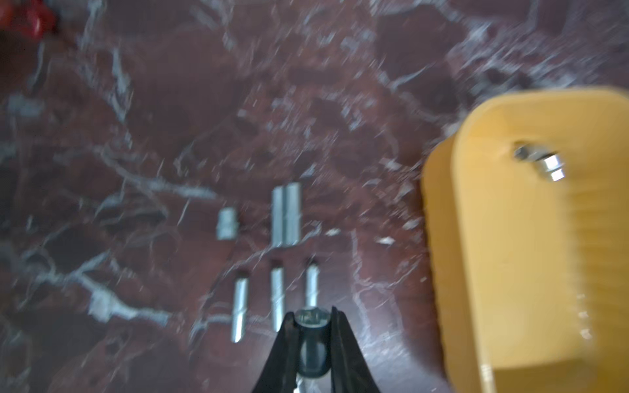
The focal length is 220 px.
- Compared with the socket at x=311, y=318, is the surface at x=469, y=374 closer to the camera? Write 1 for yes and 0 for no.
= 0
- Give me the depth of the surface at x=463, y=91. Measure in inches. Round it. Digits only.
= 9
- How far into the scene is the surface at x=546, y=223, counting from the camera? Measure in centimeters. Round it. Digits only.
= 21
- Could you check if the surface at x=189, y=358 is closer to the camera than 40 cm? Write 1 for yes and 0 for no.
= 1
